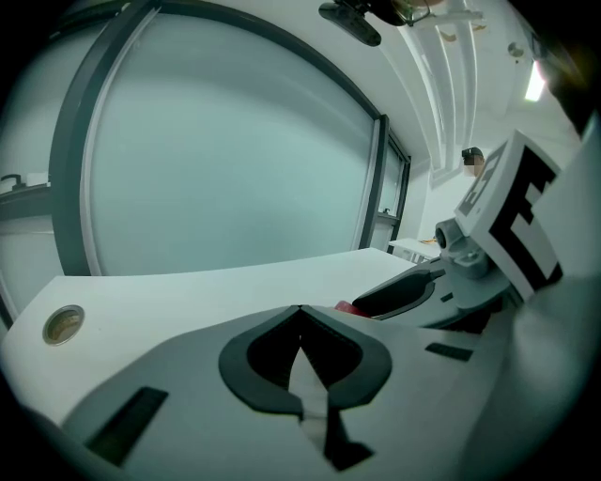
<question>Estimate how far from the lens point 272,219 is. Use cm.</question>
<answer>Depth: 65.5cm.</answer>
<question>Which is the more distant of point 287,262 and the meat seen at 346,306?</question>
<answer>Point 287,262.</answer>
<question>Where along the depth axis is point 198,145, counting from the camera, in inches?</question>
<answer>Estimated at 15.0in.</answer>
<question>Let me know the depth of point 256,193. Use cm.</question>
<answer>The depth is 57.2cm.</answer>
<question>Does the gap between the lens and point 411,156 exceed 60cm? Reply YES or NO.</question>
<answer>YES</answer>
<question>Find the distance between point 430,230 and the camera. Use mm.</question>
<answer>Estimated at 1649mm.</answer>
